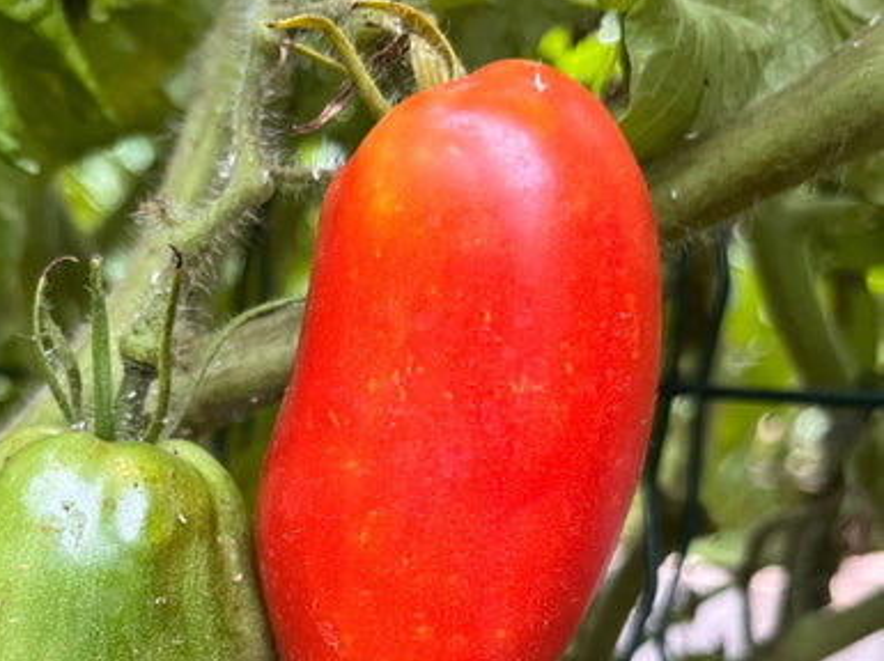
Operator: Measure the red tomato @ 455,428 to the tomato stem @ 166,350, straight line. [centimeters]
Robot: 4.8 centimeters.
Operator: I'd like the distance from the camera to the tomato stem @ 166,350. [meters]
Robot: 0.302 meters.
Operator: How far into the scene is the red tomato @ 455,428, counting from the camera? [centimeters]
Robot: 28.1 centimeters.
